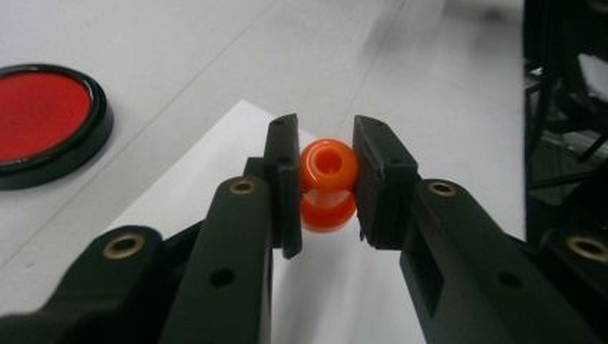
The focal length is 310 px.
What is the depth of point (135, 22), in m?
0.209
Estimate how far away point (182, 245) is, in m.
0.071
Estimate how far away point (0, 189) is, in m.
0.133
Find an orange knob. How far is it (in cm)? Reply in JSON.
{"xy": [327, 159], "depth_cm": 10.0}
